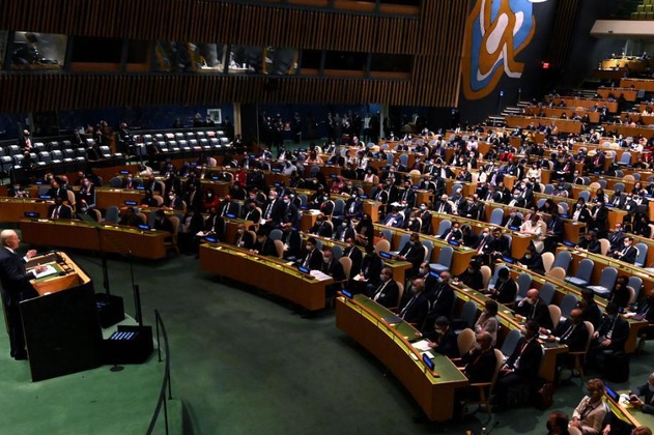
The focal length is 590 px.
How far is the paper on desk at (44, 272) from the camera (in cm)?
775.0
